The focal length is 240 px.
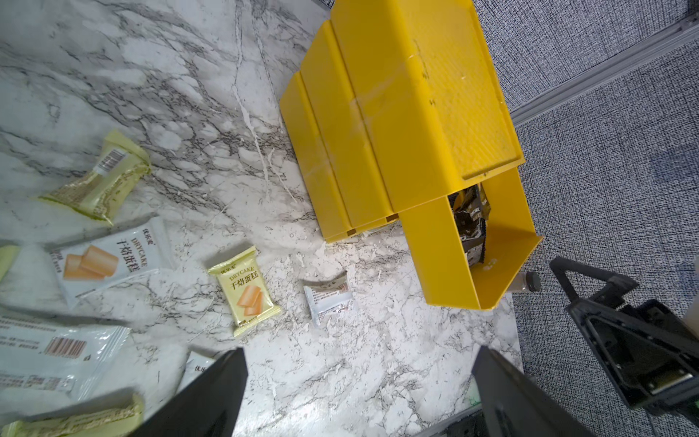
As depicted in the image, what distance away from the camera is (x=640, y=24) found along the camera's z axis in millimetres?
539

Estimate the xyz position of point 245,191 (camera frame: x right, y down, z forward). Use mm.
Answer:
(-142, -37, 310)

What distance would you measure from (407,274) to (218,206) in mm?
326

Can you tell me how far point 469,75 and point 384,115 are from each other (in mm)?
112

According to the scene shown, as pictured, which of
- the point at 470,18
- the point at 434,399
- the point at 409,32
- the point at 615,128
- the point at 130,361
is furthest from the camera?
the point at 615,128

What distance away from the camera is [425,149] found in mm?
199

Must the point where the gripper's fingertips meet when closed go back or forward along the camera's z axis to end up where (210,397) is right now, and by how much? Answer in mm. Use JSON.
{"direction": "back", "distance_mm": 21}

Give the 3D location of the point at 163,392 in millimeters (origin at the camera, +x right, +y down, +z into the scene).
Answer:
(-183, 150, 229)

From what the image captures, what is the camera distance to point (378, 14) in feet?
0.661

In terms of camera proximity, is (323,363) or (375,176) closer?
(375,176)

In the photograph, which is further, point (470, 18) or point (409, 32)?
point (470, 18)

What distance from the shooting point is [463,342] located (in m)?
0.513

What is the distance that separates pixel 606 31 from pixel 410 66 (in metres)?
0.702

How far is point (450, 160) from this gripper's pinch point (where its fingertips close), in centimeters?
15.6

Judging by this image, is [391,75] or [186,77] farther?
[186,77]

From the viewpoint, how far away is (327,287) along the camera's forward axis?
34.1 centimetres

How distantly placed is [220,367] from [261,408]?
252 mm

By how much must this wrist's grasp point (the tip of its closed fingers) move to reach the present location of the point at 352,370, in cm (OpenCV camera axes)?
(-0.7, 14.8, 25.5)

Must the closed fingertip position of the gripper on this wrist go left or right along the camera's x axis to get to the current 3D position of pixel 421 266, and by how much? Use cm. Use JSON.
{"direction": "right", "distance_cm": 6.3}

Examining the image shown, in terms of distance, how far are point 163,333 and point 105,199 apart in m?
0.126

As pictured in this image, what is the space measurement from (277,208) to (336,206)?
85 mm

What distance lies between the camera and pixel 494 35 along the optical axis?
573 millimetres

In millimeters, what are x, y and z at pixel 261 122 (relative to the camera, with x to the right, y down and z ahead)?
(-134, -131, 342)

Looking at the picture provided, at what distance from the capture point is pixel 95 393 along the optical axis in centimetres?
20.5

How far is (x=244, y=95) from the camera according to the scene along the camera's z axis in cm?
33.5

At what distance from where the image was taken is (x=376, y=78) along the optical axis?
219mm

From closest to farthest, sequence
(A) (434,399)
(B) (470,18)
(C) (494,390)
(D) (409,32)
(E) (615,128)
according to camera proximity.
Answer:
(C) (494,390), (D) (409,32), (B) (470,18), (A) (434,399), (E) (615,128)
